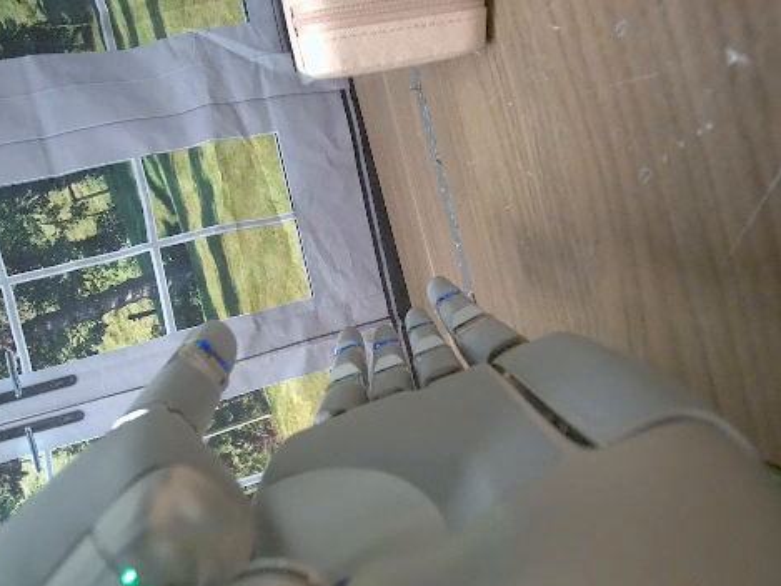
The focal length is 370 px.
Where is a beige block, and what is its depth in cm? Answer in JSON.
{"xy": [383, 35], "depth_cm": 17.6}
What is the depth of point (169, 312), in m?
0.508
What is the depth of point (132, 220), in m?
0.511
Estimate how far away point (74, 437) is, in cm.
50.0
